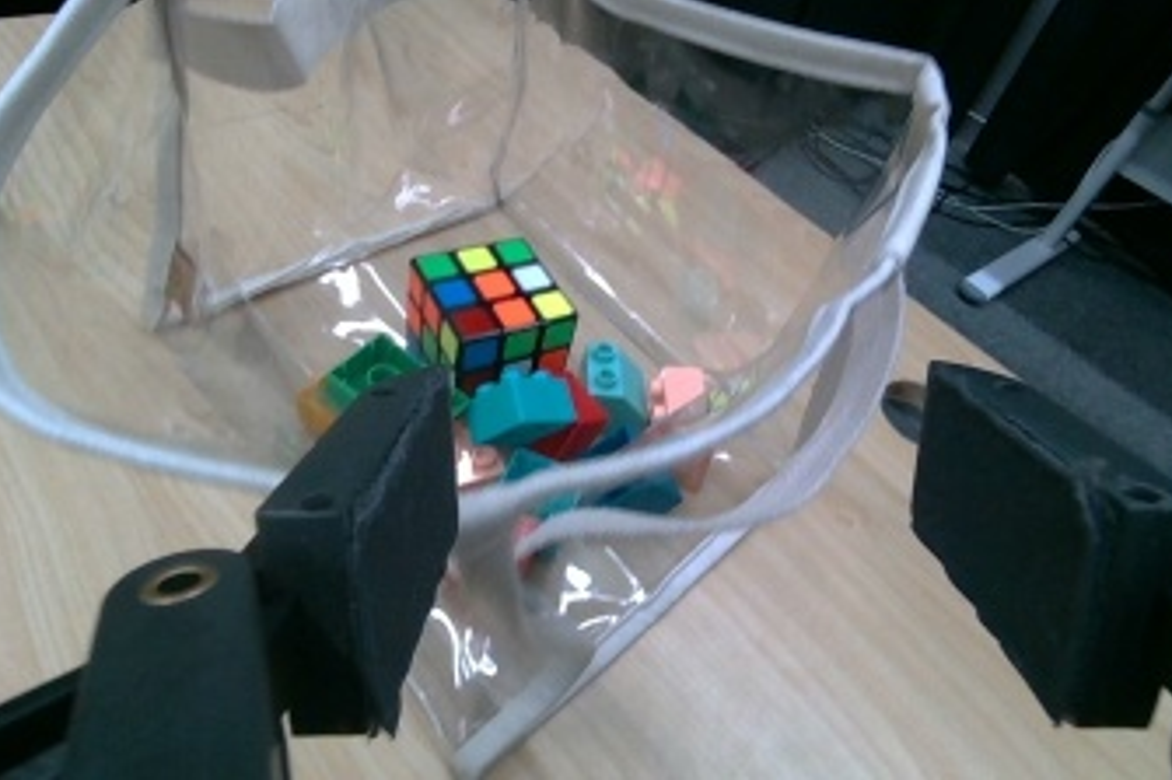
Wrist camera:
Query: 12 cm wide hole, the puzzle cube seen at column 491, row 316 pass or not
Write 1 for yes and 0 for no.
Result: 1
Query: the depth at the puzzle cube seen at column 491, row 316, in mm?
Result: Roughly 317 mm.
